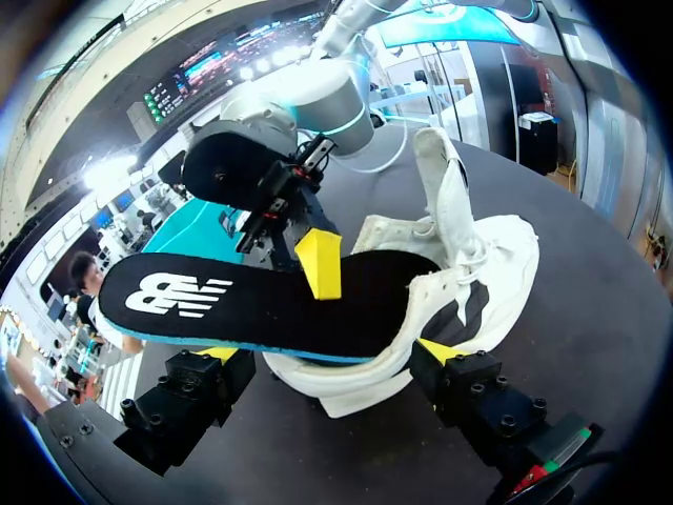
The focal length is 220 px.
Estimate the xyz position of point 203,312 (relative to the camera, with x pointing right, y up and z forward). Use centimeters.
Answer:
(-6.2, -2.6, 9.1)

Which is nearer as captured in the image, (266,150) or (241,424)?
(266,150)

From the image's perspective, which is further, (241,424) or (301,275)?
(241,424)

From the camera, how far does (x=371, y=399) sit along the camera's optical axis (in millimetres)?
164

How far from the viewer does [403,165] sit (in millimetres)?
491

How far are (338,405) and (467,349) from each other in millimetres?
120

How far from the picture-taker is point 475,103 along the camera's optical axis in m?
1.25

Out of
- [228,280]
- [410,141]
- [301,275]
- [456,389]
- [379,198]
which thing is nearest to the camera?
[456,389]

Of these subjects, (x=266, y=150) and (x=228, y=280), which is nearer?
(x=228, y=280)

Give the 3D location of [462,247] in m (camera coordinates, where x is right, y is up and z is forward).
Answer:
(0.081, 0.006, 0.124)

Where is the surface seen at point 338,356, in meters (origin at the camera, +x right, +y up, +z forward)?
(0.002, -0.055, 0.116)

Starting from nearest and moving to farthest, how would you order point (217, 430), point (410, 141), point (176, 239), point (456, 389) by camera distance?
point (456, 389) → point (217, 430) → point (176, 239) → point (410, 141)

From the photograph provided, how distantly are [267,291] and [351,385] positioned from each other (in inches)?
3.17

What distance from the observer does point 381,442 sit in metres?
0.14

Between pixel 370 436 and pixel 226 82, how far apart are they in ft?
22.48

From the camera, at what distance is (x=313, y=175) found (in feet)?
0.55

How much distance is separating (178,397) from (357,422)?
0.552ft

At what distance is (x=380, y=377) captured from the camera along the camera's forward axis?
12.4cm

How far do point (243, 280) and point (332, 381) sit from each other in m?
0.08

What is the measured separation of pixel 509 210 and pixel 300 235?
1.058ft

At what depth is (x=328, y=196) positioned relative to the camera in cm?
50.9

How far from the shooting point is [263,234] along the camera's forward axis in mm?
187

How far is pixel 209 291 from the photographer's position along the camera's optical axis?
103 mm
